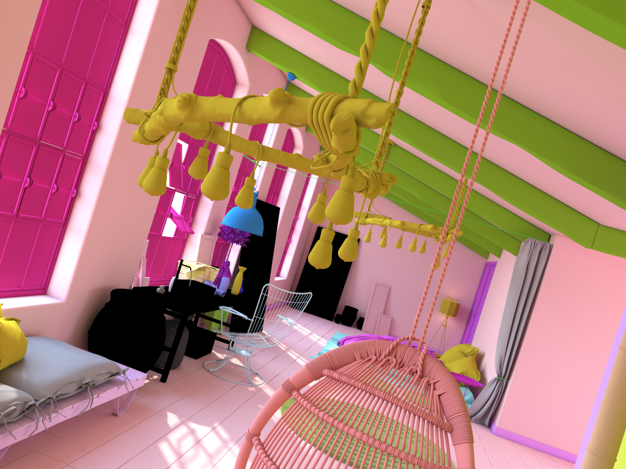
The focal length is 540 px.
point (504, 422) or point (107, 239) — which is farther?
point (504, 422)

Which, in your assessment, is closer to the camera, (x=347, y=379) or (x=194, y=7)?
(x=347, y=379)

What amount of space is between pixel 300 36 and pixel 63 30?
8.75 ft

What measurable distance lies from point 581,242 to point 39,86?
5391 millimetres

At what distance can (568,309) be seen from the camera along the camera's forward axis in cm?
746

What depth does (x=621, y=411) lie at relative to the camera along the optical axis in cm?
251

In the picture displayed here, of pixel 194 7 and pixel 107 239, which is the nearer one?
pixel 194 7

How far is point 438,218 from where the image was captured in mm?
11882

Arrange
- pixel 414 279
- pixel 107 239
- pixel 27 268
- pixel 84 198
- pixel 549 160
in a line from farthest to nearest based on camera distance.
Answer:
1. pixel 414 279
2. pixel 107 239
3. pixel 84 198
4. pixel 27 268
5. pixel 549 160

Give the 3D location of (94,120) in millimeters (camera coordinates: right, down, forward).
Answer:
(-1850, -1018, 4589)

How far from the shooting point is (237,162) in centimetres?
757

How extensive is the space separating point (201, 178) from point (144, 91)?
2329 mm

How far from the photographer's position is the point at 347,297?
1400cm

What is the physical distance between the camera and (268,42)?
6597 mm

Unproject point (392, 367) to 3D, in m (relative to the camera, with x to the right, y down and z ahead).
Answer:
(0.26, 0.42, 1.78)

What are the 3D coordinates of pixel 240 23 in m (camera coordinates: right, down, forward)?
(-0.84, -2.52, 6.29)

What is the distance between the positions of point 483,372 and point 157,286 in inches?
242

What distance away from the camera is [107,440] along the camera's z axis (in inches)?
156

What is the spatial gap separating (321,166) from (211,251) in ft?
18.0

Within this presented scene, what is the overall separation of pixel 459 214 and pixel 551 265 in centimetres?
271

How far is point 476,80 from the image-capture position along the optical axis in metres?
4.17

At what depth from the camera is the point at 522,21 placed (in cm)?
184

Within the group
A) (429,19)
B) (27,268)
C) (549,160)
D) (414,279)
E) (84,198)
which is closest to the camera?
(429,19)
